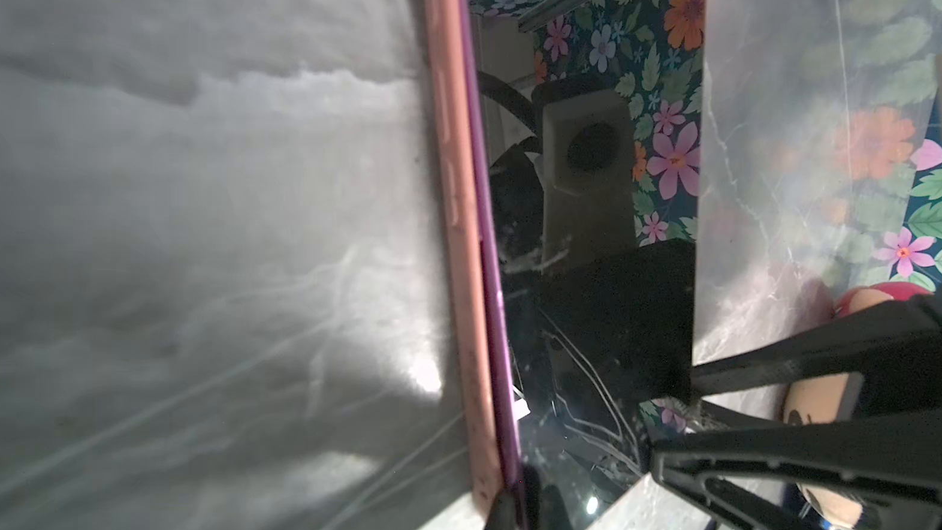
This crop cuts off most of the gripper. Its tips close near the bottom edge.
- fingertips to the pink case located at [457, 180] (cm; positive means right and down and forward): -1, -7, +2
